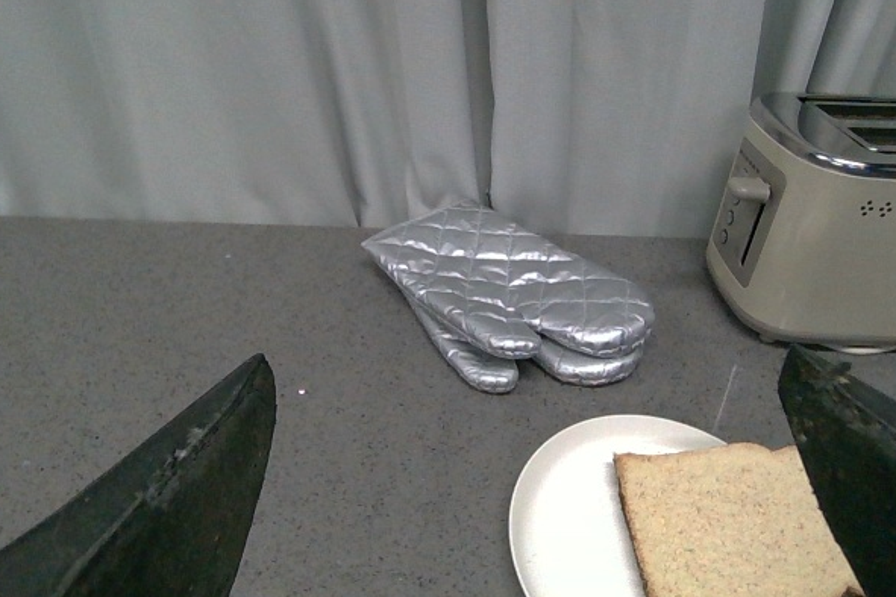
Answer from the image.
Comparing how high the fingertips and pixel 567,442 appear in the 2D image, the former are higher.
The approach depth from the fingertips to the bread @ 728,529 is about 15 centimetres.
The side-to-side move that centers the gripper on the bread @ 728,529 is 15 centimetres right.
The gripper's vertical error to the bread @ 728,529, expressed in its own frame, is 26 centimetres down.
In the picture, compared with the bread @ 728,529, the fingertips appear higher.
